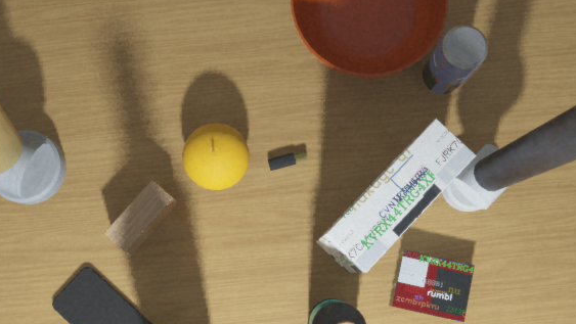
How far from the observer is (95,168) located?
3.247ft

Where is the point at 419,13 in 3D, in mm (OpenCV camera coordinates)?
(172, -194, 1001)

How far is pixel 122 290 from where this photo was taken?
0.97 m

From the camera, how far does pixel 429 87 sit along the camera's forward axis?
3.278ft

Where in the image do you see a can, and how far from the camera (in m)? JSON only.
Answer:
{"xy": [454, 58], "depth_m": 0.877}

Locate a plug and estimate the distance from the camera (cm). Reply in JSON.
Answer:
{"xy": [286, 160], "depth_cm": 98.0}

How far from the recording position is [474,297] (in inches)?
38.23

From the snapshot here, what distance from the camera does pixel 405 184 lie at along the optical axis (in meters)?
0.78

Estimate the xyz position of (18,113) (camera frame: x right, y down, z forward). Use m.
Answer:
(-0.351, -0.063, 0.999)

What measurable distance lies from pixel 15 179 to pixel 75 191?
0.13 meters

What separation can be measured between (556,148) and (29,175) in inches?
22.71

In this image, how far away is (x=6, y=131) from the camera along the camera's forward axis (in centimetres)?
80.4

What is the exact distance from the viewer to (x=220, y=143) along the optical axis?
920 millimetres

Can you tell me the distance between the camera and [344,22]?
3.335ft

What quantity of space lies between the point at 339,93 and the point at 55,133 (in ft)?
1.22

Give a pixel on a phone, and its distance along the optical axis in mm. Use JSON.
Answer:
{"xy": [108, 321], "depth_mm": 954}
